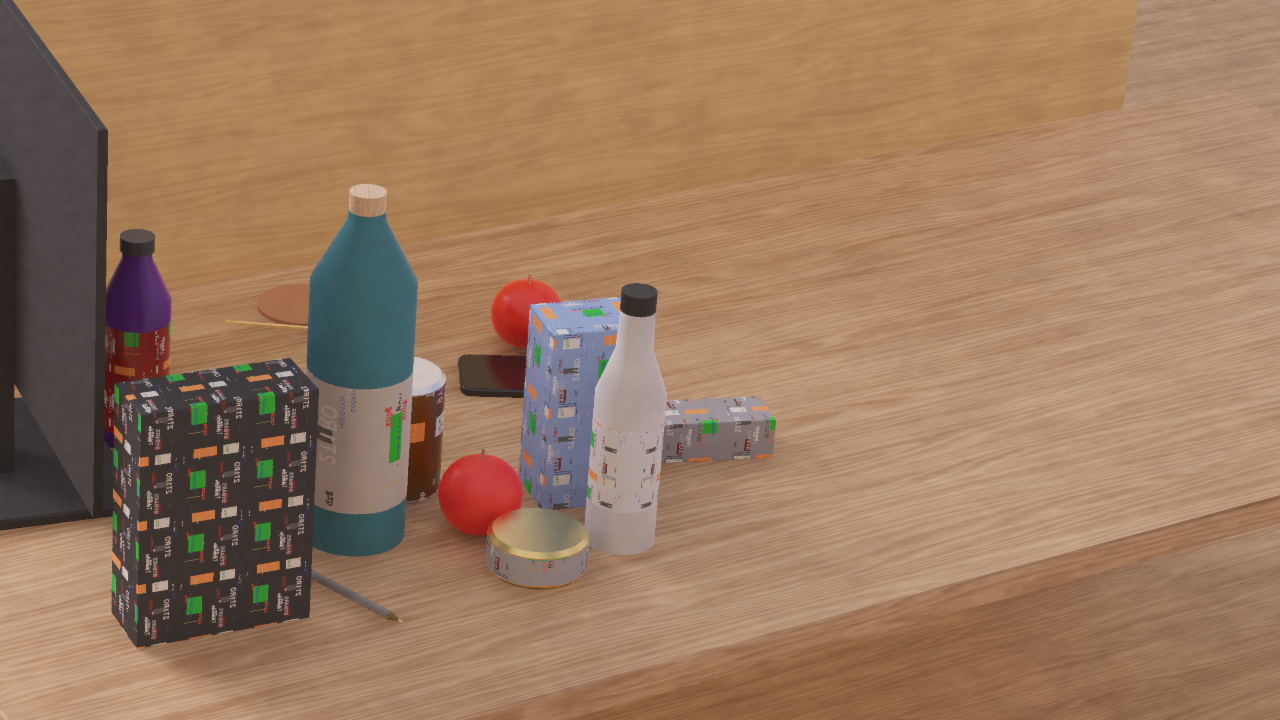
How far is the can at column 537, row 548 located from the bottle at column 362, row 381 in centimetres? Say it as you would aloud.
twenty centimetres
how far away is the bottle at column 362, row 381 from the camera in this shot
(in centimetres) Say it as you would aloud.
two hundred ninety-four centimetres
How far is the pen at column 353, row 596 from where the picture was taken in centimetres? Say it as you would aloud.
two hundred ninety-four centimetres
I want to know how far the surface at column 316, row 458 is from the pen at column 353, row 596. (in centimetres) Say it as you would aloud.
twelve centimetres
What's the depth of the surface at column 531, row 352 in this frame in centimetres? Say it as you would aloud.
three hundred nine centimetres
